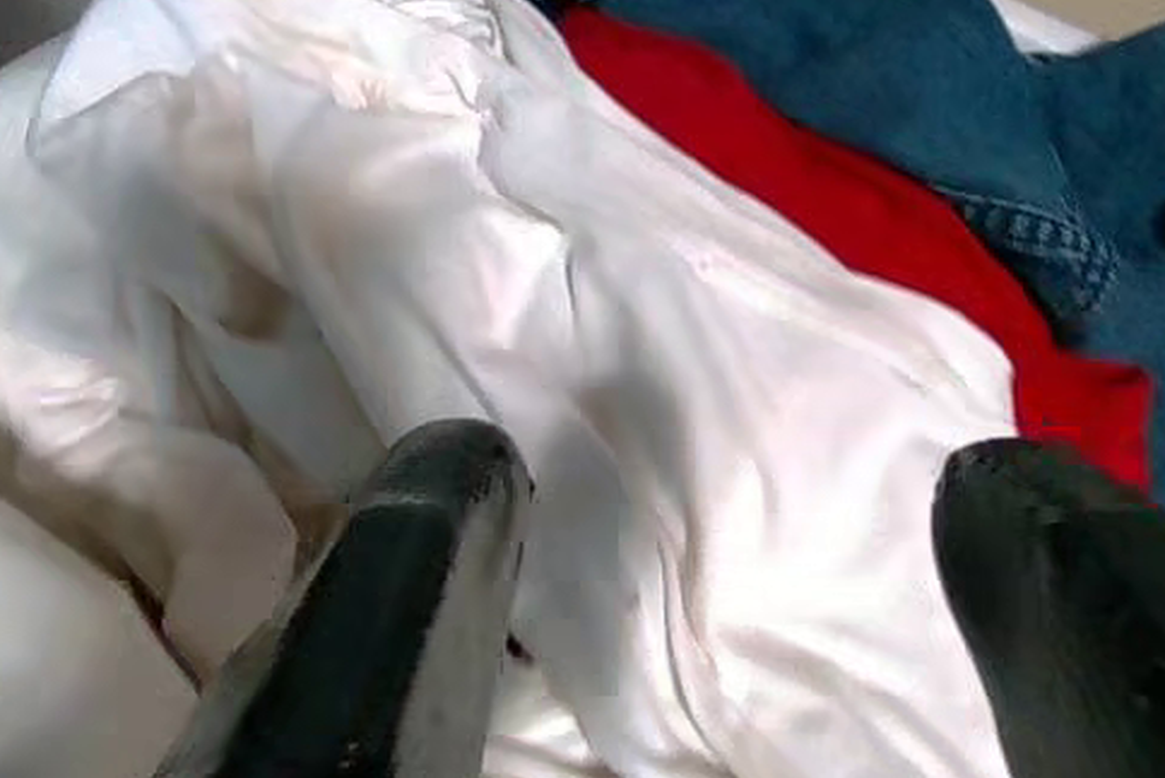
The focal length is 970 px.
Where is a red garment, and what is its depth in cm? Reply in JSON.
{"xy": [889, 230], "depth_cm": 26.6}
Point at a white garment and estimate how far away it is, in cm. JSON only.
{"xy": [297, 128], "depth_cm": 20.7}
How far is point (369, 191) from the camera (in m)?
0.210
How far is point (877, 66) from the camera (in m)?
0.285
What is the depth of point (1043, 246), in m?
0.274
